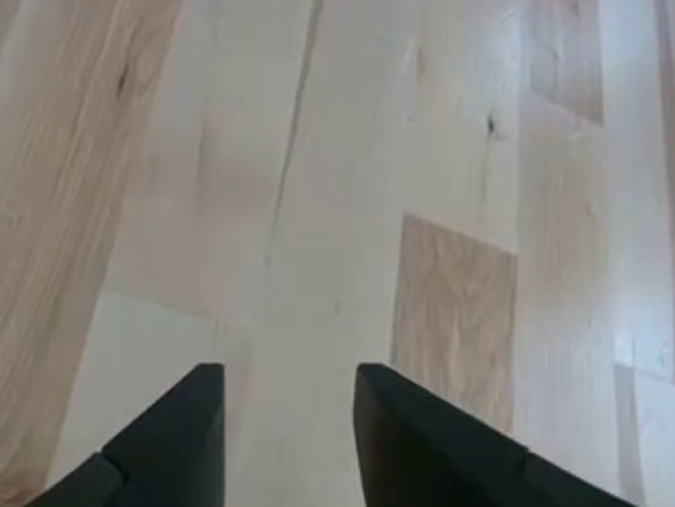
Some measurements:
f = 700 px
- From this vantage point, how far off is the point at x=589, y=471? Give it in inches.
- 9.3in
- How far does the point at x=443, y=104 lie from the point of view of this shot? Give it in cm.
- 26.1cm
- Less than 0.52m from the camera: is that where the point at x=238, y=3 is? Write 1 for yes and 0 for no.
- 1
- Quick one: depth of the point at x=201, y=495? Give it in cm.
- 7.5cm
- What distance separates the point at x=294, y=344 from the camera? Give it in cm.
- 19.7cm
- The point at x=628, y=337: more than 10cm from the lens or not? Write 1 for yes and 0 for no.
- 1
